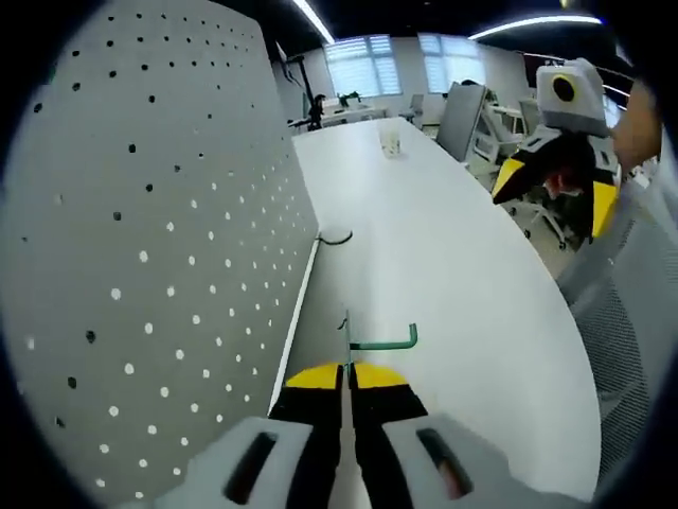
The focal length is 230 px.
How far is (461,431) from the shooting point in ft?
0.15

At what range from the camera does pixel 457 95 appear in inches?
30.31

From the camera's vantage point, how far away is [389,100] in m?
4.41

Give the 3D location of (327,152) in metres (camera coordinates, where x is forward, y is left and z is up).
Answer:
(0.873, 0.060, 0.451)

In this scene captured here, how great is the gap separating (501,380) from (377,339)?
0.14 meters

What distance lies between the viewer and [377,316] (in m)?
0.24

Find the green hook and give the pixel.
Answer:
(379, 346)

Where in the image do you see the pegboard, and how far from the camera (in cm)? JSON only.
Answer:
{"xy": [160, 265], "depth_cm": 9.1}

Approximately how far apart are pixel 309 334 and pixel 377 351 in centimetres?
7.9

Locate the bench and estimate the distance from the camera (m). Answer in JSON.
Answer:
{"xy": [457, 276], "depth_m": 0.258}

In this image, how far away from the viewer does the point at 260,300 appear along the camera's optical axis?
191 millimetres

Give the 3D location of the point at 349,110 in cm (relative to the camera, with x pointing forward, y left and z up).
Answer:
(304.1, -11.4, 237.7)

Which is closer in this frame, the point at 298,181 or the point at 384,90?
the point at 298,181

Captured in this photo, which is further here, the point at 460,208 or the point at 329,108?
the point at 329,108

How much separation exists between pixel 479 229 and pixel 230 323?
0.36 m

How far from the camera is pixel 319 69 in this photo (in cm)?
385.3

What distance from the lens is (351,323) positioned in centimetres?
24.2

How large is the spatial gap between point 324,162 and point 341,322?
0.65 metres

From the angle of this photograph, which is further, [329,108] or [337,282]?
[329,108]

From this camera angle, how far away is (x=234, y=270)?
15.8 centimetres
